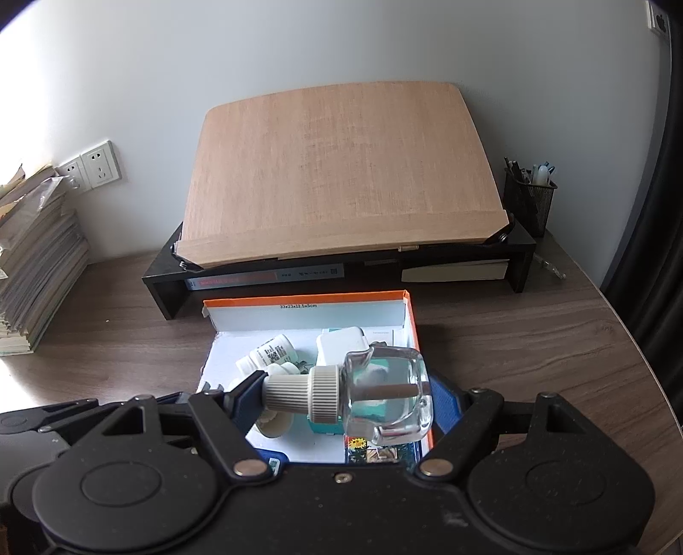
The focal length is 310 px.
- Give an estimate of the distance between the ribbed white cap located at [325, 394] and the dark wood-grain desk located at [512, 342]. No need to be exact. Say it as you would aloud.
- Two hundred seventy-six millimetres
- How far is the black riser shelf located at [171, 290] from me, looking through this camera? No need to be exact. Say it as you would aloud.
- Three hundred ninety-three millimetres
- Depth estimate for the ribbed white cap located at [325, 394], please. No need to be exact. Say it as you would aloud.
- One hundred sixteen millimetres
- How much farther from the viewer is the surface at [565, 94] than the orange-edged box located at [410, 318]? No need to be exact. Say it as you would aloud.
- Seventy-four millimetres
